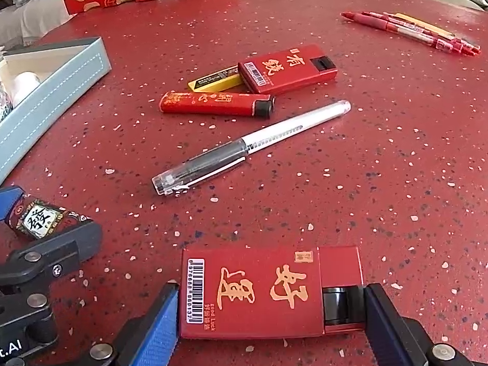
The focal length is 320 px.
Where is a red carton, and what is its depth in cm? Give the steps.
Location: (236, 293)
Endpoints: (180, 292), (362, 292)
Span in pixels = 362 − 180 = 182 px
Physical span ≈ 6.5 cm
Depth = focal length × physical span ÷ span in pixels = 320 × 6.5 ÷ 182 = 11.4 cm
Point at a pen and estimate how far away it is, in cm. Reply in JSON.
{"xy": [222, 158], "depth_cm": 16.5}
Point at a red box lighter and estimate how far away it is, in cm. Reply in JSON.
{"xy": [299, 67], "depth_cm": 21.6}
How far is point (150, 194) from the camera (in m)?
0.162
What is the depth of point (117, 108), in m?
0.213
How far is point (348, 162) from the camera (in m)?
0.174
